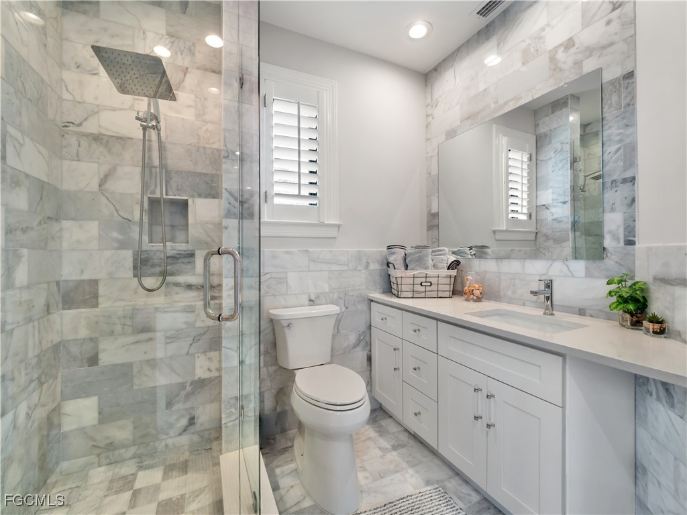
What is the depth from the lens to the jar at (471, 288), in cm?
182.7
